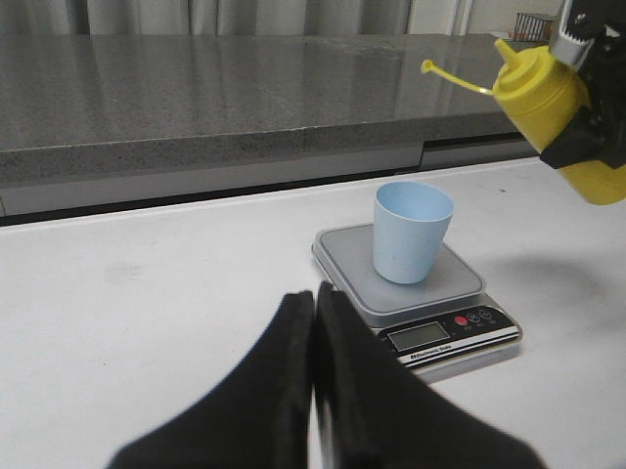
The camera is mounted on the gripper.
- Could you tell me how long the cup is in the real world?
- About 101 mm
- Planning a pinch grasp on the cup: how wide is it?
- About 64 mm
